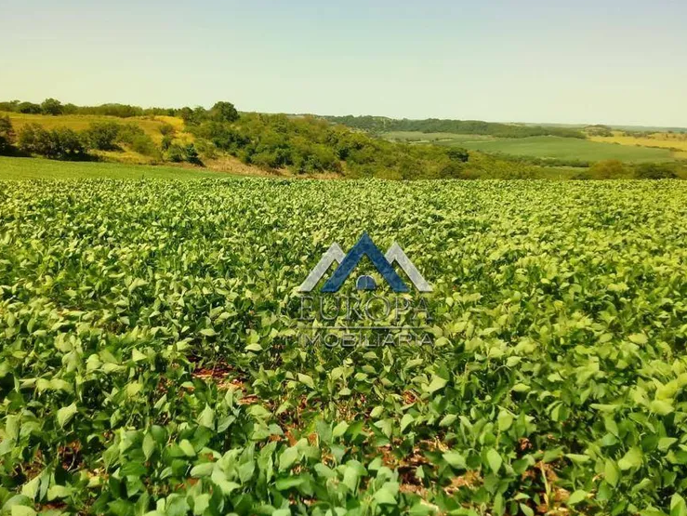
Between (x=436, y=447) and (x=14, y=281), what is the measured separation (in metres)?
6.49

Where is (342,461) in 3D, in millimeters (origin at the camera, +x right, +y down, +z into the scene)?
(-6, 1361, 3054)

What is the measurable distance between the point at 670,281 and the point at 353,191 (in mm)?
21009

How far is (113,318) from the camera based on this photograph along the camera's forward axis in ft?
20.5

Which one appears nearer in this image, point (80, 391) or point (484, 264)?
point (80, 391)

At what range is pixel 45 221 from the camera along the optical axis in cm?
1253

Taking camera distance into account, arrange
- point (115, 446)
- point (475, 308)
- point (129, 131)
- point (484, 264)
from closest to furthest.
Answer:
point (115, 446), point (475, 308), point (484, 264), point (129, 131)

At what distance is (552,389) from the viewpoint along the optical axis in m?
3.81

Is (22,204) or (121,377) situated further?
(22,204)

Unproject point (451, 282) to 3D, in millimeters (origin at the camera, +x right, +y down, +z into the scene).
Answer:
(1776, 400, 7589)

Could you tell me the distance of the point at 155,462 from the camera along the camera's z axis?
2.63 m

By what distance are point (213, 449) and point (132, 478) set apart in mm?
649

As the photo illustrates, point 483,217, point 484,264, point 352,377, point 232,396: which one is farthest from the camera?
point 483,217

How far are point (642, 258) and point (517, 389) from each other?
690 centimetres

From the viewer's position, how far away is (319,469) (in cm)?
241

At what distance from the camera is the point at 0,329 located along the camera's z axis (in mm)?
4843

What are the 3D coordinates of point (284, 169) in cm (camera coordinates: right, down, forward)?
(-943, -1420, 7443)

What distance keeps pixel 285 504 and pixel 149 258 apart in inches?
280

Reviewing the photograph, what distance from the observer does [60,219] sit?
12.8m

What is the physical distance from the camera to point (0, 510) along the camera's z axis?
2213mm

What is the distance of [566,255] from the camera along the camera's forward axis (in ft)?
29.9

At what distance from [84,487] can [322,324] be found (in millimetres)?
3291

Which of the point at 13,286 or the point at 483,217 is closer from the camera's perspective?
the point at 13,286
